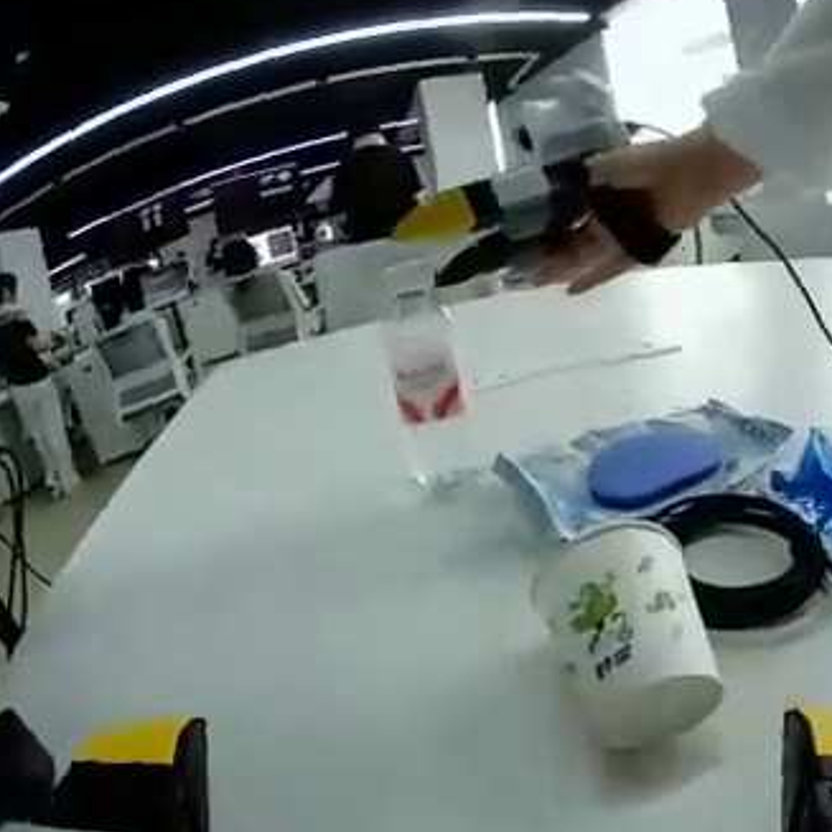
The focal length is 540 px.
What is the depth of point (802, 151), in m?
0.241
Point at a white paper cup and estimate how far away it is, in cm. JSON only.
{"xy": [611, 594], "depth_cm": 21.0}
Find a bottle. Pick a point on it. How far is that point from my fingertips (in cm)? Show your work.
Where the fingertips would meet: at (484, 692), depth ~ 12.4 cm
Bottle: at (431, 390), depth ~ 37.1 cm
Forward = object depth - fingertip depth = 37.1 - 12.4 = 24.7 cm
Right of the fingertips ~ -4.2 cm
Down from the fingertips ~ -11.7 cm
Straight-line distance = sqrt(forward**2 + right**2 + down**2) = sqrt(24.7**2 + (-4.2)**2 + (-11.7)**2) = 27.7 cm
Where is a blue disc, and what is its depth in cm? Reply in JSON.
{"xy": [639, 471], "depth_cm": 37.8}
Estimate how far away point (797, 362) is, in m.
0.564
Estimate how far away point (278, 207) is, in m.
2.987
